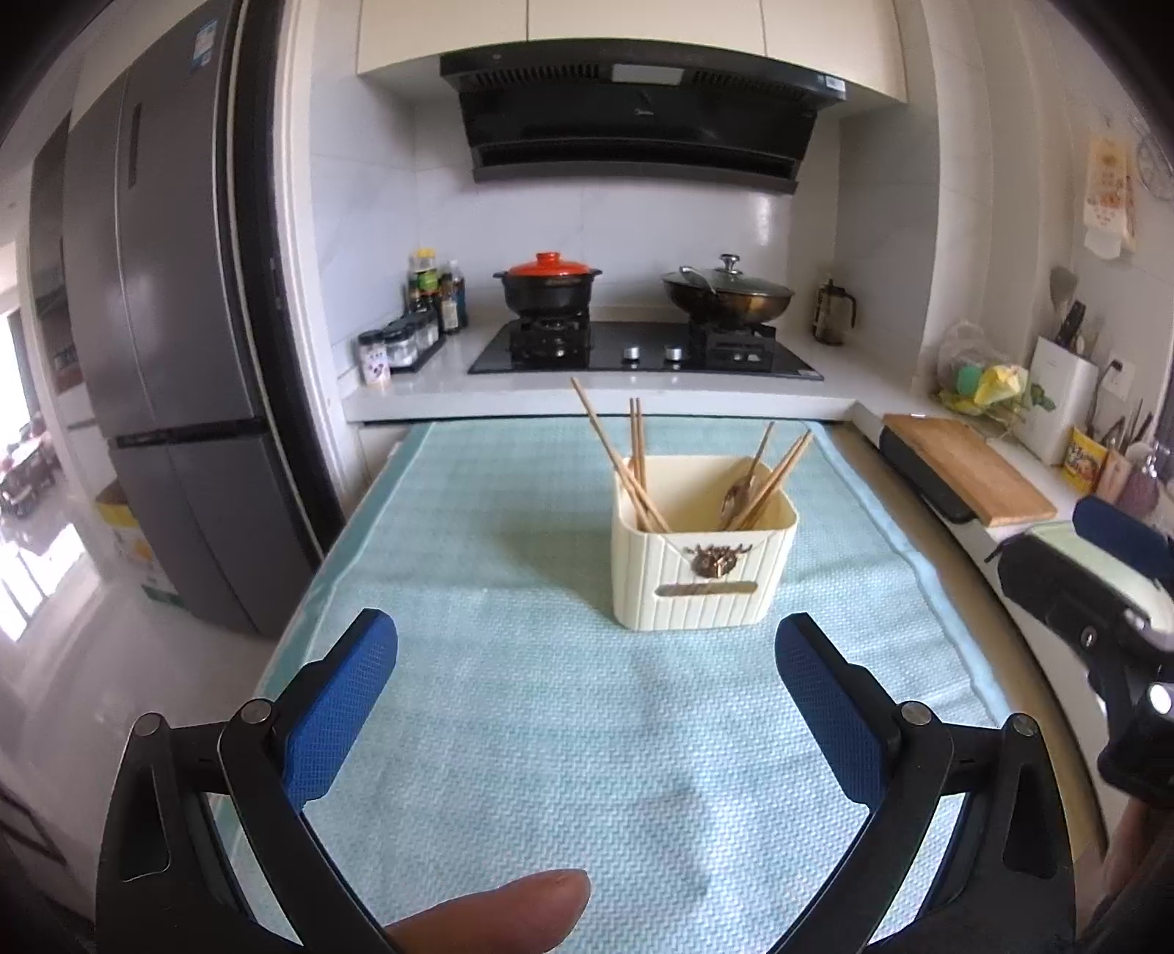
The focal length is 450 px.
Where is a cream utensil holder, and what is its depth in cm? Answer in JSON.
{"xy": [690, 577], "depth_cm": 38.6}
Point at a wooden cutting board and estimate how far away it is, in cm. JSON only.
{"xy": [947, 442], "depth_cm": 59.1}
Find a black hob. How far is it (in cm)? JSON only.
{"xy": [572, 343], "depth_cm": 99.3}
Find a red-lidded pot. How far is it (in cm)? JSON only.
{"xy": [548, 286], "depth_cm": 92.1}
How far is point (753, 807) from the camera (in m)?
0.27
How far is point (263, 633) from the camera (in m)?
1.18
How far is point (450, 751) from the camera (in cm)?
31.9
